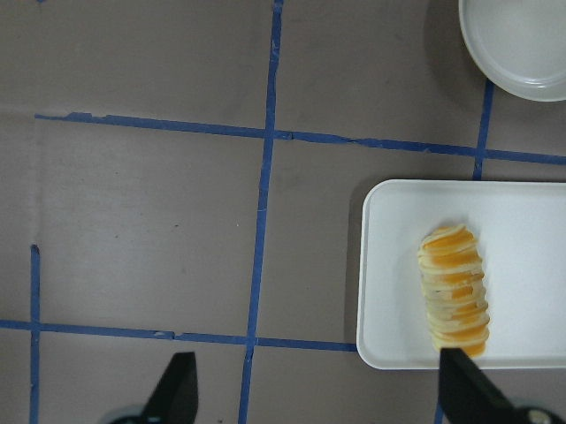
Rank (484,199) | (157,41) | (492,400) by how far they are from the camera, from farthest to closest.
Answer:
(484,199), (157,41), (492,400)

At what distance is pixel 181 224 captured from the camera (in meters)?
0.436

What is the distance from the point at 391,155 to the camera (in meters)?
0.437

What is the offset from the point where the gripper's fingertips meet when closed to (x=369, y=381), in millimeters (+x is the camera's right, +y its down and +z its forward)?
(84, 135, 307)

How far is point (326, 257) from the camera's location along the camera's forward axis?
448mm

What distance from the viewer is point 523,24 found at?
0.417 metres

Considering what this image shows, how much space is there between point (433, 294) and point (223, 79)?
0.306 metres

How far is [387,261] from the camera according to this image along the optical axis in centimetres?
45.0

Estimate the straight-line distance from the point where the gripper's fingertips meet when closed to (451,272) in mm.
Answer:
298

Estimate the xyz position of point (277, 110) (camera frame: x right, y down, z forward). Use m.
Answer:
(-0.008, -0.105, 0.426)

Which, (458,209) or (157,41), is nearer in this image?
(157,41)

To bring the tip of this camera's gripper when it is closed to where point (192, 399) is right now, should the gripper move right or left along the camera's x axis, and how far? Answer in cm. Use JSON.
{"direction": "left", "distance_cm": 4.3}

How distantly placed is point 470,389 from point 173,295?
0.370 metres

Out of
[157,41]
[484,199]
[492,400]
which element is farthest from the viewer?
[484,199]

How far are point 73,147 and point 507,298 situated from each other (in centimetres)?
49.6

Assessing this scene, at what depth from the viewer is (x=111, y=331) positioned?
447mm

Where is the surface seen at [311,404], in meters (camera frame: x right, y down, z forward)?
(0.031, 0.219, 0.467)

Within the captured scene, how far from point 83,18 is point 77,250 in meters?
0.235

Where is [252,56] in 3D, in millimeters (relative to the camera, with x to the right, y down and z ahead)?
(-33, -158, 418)

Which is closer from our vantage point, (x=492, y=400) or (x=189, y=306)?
(x=492, y=400)

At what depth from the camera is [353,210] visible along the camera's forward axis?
17.42 inches

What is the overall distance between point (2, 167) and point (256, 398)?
1.204 ft

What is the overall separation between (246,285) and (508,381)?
324 mm

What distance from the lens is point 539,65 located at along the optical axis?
425 mm

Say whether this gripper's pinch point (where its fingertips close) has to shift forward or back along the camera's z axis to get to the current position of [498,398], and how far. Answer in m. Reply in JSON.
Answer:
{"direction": "back", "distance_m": 0.048}

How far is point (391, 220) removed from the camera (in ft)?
1.458
